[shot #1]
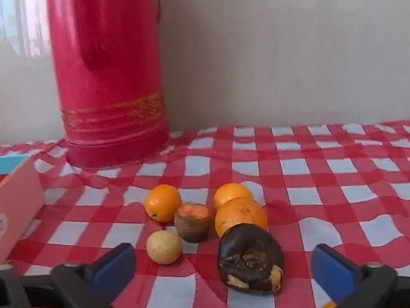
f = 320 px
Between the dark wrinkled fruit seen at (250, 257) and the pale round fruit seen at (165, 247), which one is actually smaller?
the pale round fruit
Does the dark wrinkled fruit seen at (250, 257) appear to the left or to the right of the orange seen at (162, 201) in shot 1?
right
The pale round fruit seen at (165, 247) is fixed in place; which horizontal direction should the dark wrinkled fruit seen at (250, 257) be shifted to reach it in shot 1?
left
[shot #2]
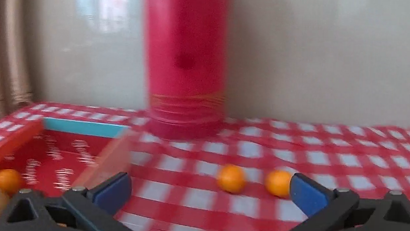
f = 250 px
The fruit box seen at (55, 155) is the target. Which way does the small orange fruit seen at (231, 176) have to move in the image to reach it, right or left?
left
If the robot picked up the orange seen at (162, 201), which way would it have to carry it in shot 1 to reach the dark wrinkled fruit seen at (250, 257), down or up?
down
